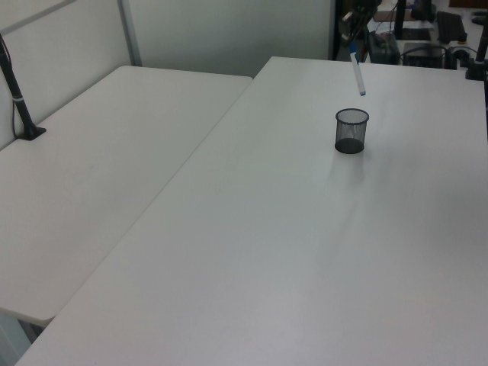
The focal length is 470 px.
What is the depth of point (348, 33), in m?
1.14
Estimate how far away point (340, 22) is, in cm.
111.1
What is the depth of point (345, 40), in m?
1.17
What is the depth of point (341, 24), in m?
1.11
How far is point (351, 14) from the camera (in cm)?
110.1
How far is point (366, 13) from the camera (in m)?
1.13
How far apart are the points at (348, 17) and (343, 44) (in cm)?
9.2
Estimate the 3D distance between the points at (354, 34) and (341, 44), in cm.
4.1
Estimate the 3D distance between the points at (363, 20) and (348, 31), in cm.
4.9
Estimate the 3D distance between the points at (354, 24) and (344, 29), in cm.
3.8
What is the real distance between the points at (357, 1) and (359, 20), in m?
0.05
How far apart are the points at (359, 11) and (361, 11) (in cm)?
0.7
